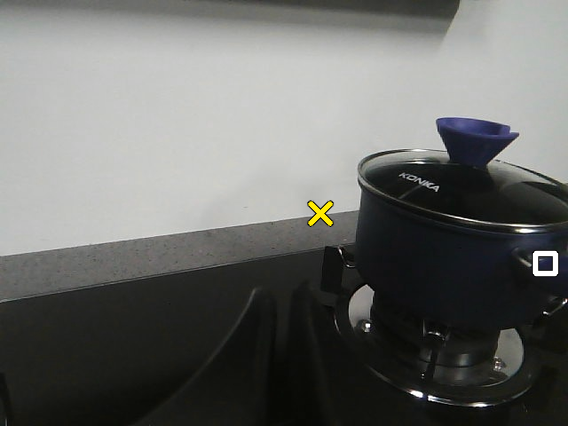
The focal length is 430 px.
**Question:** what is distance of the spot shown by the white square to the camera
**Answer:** 26.6 centimeters

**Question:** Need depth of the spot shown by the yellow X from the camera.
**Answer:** 64.1 centimeters

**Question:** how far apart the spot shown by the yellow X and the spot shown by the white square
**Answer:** 39.0 centimeters

